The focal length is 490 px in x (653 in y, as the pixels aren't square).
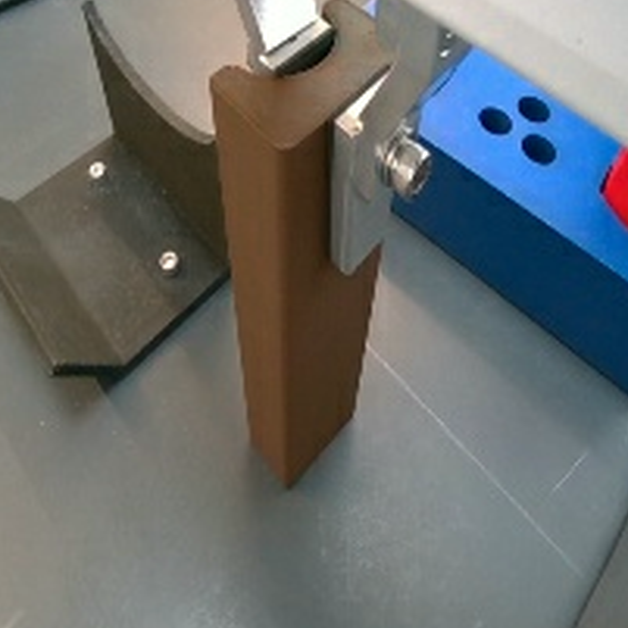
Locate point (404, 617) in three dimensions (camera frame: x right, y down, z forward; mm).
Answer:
(38, 96, 206)

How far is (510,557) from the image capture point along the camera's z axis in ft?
0.719

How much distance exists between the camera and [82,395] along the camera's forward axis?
243mm

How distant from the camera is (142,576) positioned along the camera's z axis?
20.7 cm

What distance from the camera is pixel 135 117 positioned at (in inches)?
11.00

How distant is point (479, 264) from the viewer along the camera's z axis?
0.283 m

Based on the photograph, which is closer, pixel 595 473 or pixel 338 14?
pixel 338 14

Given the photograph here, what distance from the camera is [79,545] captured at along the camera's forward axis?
0.694 ft

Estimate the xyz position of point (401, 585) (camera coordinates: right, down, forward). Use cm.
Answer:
(3.8, 8.8, 21.2)

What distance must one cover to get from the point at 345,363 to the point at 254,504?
67mm

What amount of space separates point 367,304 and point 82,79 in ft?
0.921

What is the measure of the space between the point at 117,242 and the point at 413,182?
209 millimetres

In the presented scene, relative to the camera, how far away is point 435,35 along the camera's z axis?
0.097m

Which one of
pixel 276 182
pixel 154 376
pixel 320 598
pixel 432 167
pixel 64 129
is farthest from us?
pixel 64 129

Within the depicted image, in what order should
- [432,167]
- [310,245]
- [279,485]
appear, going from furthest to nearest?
1. [432,167]
2. [279,485]
3. [310,245]

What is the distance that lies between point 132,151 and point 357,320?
7.64 inches

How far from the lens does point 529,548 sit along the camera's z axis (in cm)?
22.2

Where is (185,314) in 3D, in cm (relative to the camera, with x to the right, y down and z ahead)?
(-7.0, 0.0, 26.4)

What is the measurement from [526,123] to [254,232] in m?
0.202

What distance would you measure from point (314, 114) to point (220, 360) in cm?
15.6

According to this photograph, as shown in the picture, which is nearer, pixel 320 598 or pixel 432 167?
pixel 320 598

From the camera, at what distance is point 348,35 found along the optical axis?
133mm

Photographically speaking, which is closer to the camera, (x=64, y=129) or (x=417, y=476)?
(x=417, y=476)
